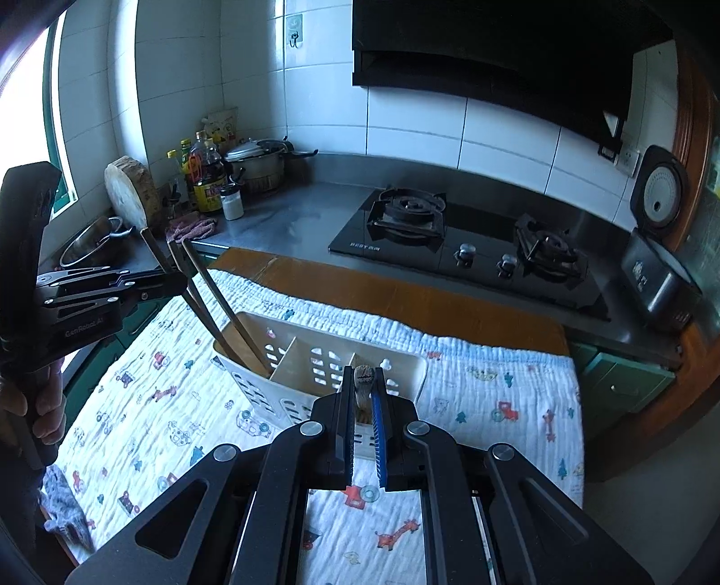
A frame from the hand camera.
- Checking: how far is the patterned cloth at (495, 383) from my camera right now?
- ~36.5 centimeters
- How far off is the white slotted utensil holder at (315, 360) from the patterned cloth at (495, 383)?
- ~26.6 centimeters
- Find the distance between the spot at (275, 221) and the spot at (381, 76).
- ~56.8 centimeters
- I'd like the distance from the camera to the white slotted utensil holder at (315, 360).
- ~28.4 centimeters
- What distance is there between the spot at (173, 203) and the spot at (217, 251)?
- ~29.4 centimeters
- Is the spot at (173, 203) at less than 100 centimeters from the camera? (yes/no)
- Yes
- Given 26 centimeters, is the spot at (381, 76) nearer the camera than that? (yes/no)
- No
